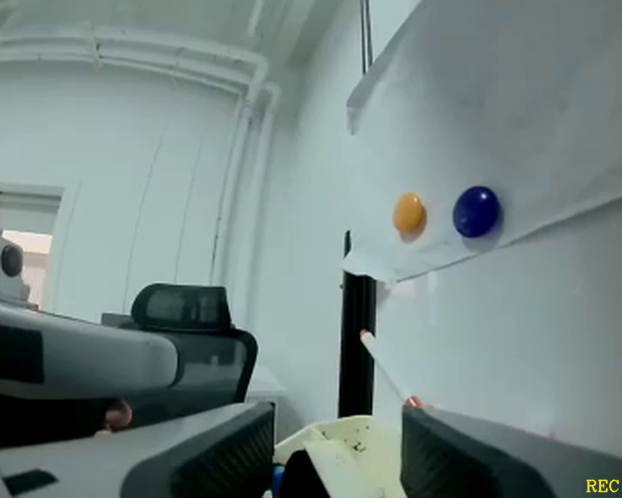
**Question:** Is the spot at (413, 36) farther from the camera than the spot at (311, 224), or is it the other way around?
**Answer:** The spot at (311, 224)

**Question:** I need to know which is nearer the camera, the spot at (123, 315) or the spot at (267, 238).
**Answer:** The spot at (123, 315)

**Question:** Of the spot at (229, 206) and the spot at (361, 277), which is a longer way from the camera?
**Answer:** The spot at (229, 206)

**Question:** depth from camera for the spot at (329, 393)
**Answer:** 0.98 m

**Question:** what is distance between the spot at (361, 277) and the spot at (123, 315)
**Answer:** 1.66 m

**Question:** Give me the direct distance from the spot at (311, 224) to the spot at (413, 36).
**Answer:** 1.22 m

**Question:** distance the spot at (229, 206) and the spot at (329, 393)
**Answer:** 1.39 m

